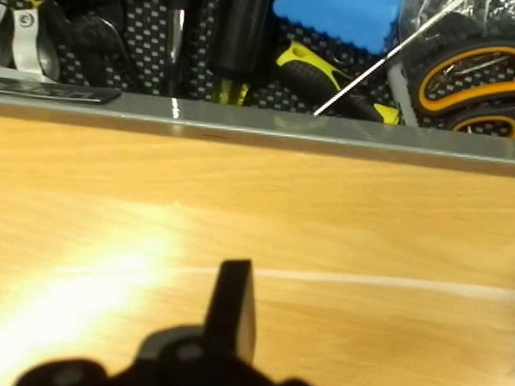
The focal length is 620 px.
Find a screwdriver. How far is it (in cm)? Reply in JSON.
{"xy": [242, 36], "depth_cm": 40.6}
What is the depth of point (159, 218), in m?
0.32
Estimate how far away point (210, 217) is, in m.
0.32
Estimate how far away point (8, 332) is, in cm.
35.4
